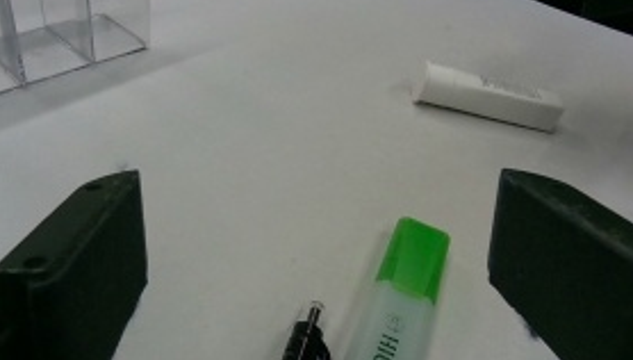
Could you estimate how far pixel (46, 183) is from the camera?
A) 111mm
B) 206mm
B

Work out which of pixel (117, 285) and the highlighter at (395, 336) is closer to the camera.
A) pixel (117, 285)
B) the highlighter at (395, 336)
A

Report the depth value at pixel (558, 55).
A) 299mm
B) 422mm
B

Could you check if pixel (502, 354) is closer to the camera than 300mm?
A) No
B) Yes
B

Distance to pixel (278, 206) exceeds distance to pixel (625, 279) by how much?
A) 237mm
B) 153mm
B

